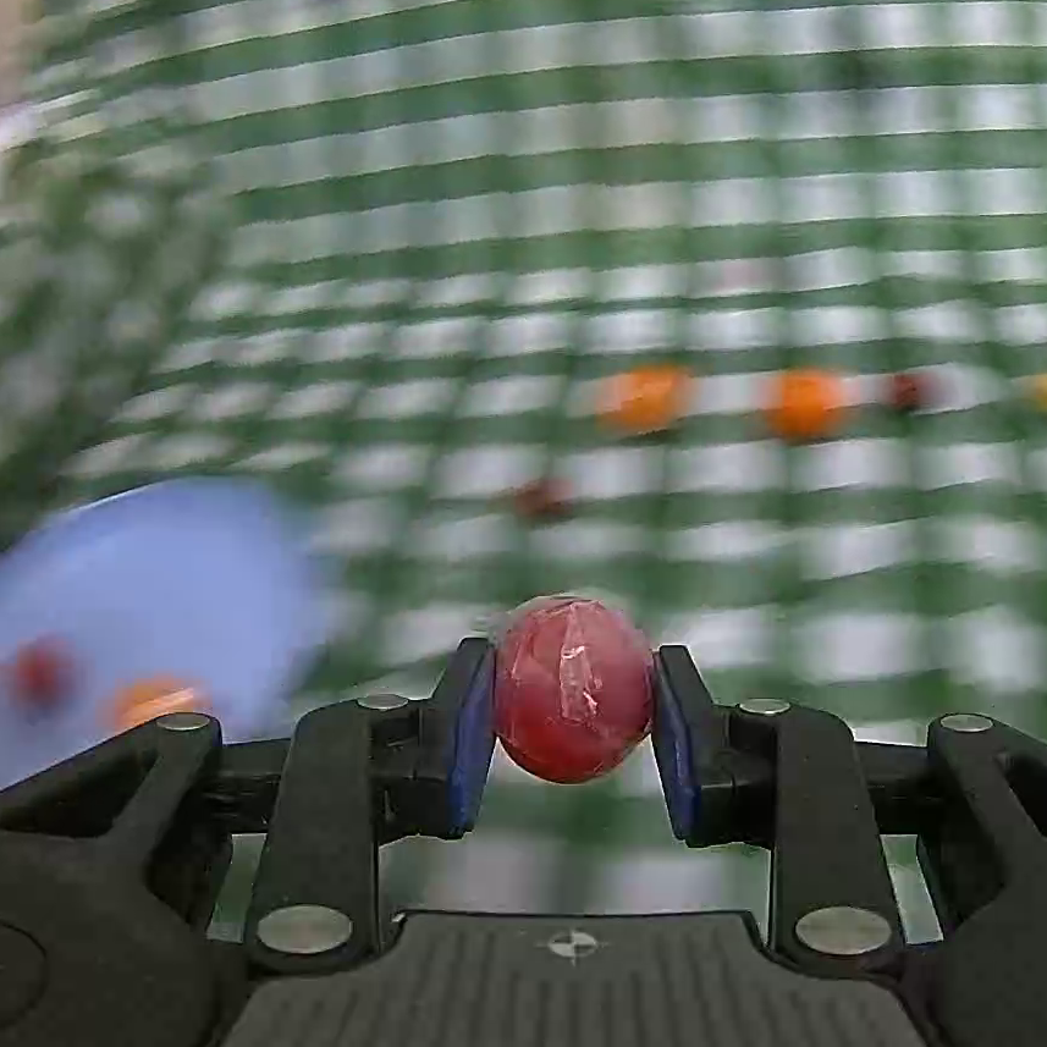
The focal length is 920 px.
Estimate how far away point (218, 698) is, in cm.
35.1
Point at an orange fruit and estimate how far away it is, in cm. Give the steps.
Pixel: (811, 401)
Endpoints: (767, 404), (848, 404)
Span in pixels = 848 - 767 = 81 px
Physical span ~ 4.0 cm
Depth = focal length * physical span / span in pixels = 920 * 4.0 / 81 = 45.4 cm
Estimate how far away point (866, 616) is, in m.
0.351
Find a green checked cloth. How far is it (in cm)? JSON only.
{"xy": [981, 21], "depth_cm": 51.4}
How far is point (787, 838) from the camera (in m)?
0.071
